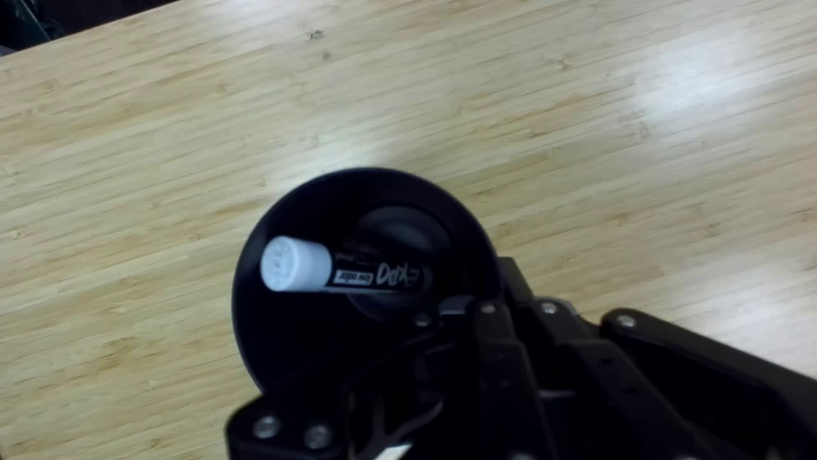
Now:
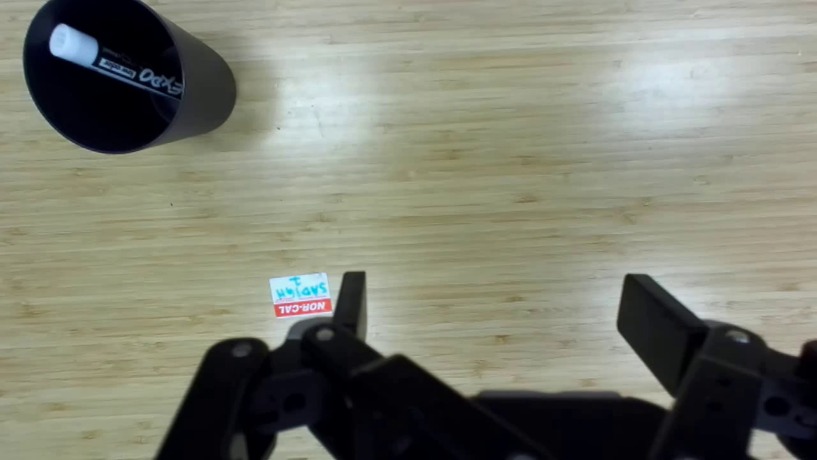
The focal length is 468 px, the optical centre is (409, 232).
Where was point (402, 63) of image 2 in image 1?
[625, 144]
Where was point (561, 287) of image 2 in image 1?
out of view
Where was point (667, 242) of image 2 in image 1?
out of view
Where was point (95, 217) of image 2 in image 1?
hidden
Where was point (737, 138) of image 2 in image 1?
out of view
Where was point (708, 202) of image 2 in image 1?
out of view
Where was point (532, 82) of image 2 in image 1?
[789, 125]
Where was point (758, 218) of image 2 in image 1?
out of view
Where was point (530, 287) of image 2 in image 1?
out of view
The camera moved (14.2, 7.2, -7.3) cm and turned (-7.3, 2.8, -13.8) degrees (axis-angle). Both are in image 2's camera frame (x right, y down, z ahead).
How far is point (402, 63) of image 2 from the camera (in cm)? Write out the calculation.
Same point in image 1: (625, 144)
Lens distortion: small
Without the rotation = (625, 144) rotated by (7.3, -2.8, 13.8) degrees = (625, 136)
Shift in x = 625 − 402 = 223 px
Pixels from centre = 625 − 409 = 216 px
Depth = (focal length × move right − pixels from centre × move ahead) ÷ shift = (468 × 14.2 − 216 × (-7.3)) ÷ 223 = (6645.6 − (-1576.8)) ÷ 223 = 8222.4 ÷ 223 = 36.9 cm
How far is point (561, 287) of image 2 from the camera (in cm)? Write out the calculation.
Same point in image 1: out of view, so can't triangulate
Depth ≈ 41.7 cm
